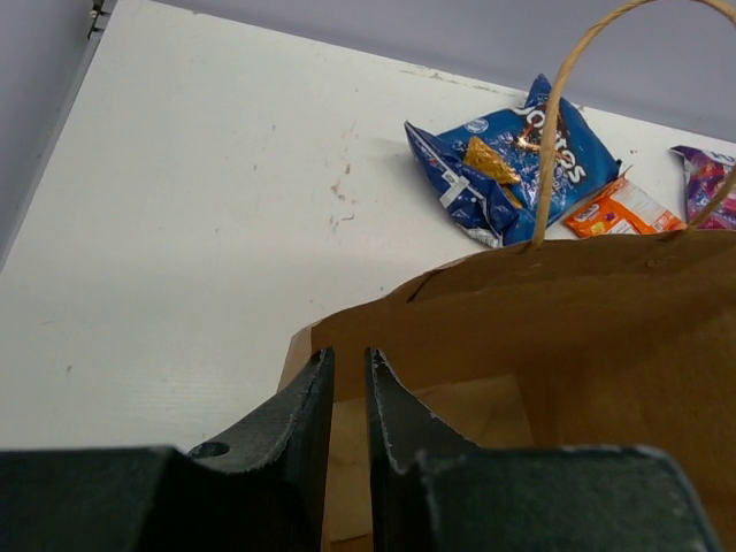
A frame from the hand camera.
Is it more than 10 cm from the camera to the point at 702,434? Return JSON.
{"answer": true}
Distance between the point at 315,516 and the point at 477,355 please
Report lengths in cm. Return JSON.
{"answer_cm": 26.9}
When you look at this photo, can you tell me which of the two, the point at 122,339 or the point at 422,314, is positioned farther away from the camera that took it? Return JSON.
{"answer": "point at 122,339"}
Camera-to-point at 469,167 range? Report lengths in cm. Return JSON.
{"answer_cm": 50.7}
